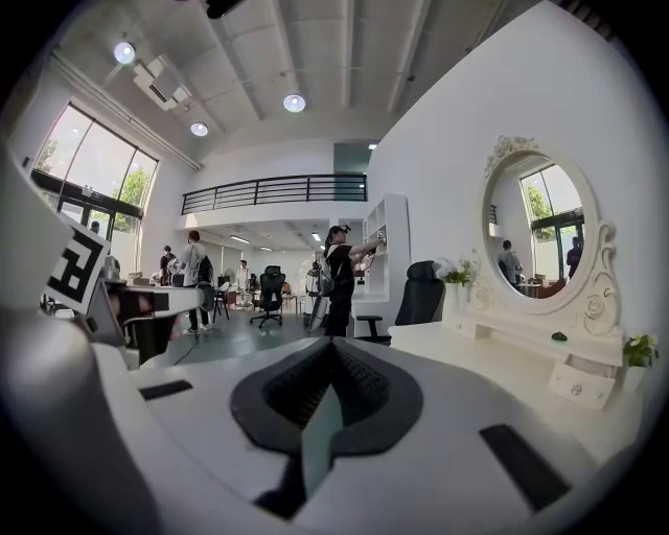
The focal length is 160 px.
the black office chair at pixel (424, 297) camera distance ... 1.06 m.
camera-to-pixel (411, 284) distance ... 1.29 m.
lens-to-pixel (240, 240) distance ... 5.59 m.
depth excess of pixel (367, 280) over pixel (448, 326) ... 1.65 m.
